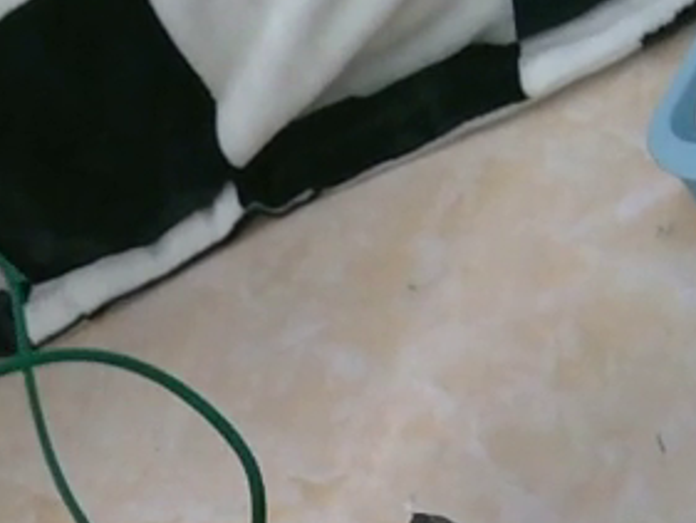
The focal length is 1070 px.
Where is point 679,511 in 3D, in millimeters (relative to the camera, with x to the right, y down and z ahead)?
(102, 78, 342)

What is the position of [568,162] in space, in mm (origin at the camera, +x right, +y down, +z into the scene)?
(84, -37, 445)

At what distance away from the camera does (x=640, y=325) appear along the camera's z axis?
15.23 inches

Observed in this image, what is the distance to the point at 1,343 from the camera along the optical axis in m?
0.568

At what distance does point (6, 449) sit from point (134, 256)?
0.400ft

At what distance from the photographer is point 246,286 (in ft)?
1.658

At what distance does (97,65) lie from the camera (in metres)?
0.479

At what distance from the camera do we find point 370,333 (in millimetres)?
449

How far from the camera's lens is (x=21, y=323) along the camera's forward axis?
547 mm

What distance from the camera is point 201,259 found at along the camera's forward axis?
0.533 metres

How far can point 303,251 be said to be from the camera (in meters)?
0.497

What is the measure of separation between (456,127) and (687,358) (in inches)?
6.02

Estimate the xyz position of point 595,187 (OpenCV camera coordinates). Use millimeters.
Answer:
(92, -27, 431)

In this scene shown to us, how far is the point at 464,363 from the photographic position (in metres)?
0.416

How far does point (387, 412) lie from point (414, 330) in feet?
0.120

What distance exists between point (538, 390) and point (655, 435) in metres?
0.046
